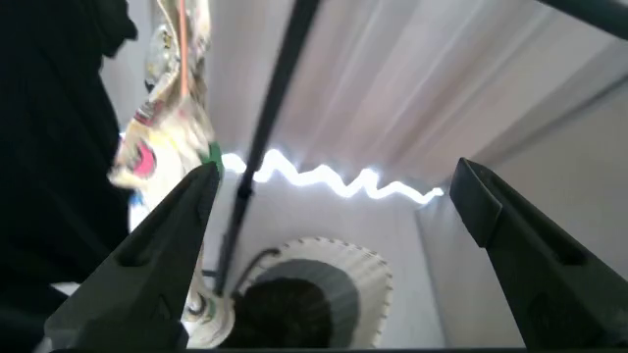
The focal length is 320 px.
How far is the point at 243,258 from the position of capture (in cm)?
117.7

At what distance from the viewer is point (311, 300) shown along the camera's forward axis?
3.227 feet

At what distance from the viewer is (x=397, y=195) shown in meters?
1.57

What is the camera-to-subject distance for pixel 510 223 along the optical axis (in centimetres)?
15.1

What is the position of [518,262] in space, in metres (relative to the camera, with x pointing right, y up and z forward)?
(0.094, -0.040, 0.142)

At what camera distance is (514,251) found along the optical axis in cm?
14.6

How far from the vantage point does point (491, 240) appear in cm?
16.6

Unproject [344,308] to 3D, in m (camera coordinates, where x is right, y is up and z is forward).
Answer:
(0.098, -0.394, 0.933)

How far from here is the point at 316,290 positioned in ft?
3.18

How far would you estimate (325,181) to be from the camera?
146.9 cm

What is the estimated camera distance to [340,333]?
3.080 feet

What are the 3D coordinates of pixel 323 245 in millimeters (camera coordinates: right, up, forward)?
(29, -174, 782)
